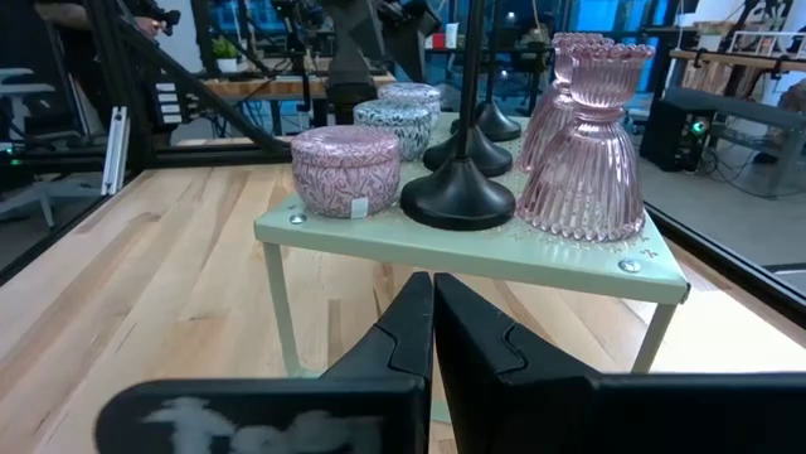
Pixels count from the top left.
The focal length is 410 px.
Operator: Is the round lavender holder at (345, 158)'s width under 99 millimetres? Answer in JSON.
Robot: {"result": true}
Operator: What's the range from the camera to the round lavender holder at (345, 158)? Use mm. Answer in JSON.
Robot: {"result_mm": 213}
